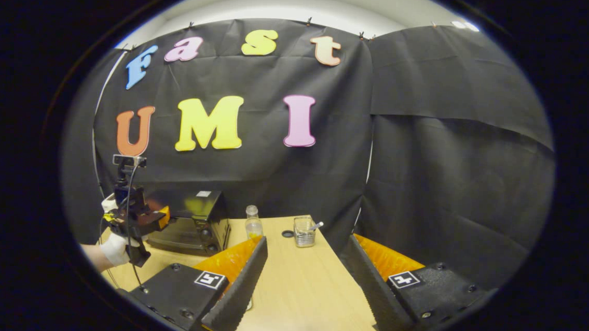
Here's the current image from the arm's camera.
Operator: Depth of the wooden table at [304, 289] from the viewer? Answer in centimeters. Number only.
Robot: 34.6
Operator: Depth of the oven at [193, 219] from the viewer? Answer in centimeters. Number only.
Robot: 40.2
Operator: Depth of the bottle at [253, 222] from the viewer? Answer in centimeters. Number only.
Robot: 51.5
